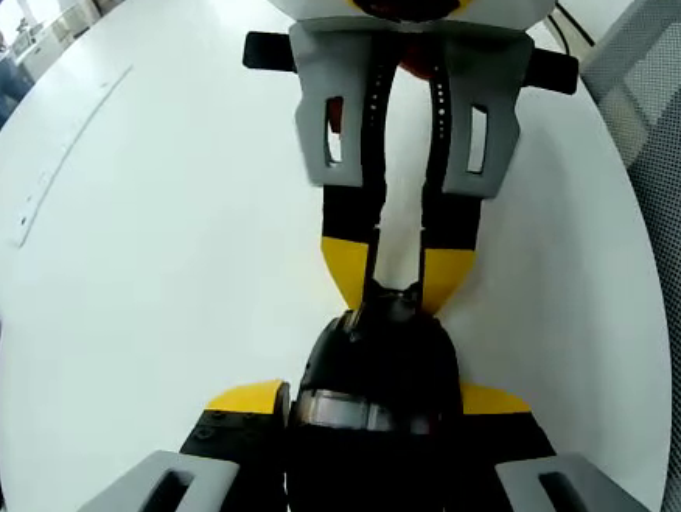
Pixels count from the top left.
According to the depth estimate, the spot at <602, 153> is 7.4 inches from the camera.
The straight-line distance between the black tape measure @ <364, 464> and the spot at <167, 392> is 5.6 inches.
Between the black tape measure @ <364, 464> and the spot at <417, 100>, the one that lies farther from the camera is the spot at <417, 100>.
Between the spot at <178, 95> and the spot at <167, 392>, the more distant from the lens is the spot at <178, 95>.
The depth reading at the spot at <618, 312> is 5.7 inches.
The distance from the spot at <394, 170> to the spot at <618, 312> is 6.8 inches.
